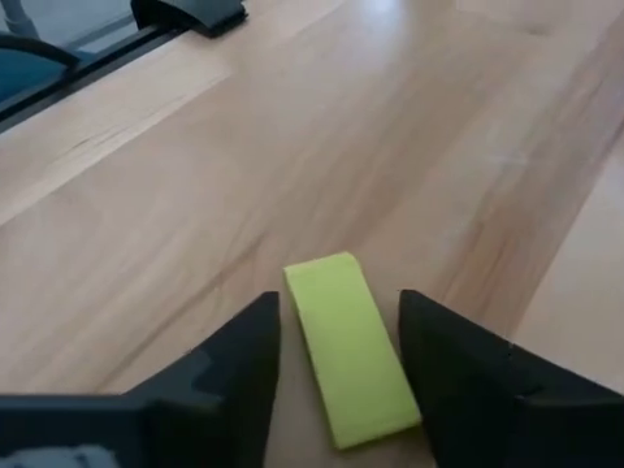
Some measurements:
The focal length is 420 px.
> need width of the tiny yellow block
About 1.9 cm across.
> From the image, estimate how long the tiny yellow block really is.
It's 4.2 cm long.
